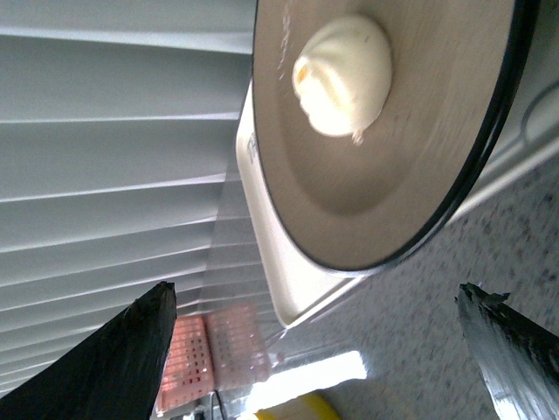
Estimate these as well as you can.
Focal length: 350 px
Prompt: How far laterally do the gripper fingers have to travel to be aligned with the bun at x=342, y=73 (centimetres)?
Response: Right: 2.0 centimetres

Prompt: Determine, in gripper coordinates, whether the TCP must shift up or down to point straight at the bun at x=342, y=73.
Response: Up

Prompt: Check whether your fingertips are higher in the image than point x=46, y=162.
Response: No

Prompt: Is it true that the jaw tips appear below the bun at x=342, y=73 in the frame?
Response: Yes

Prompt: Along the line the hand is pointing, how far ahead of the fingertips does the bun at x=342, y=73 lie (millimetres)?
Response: 92 millimetres

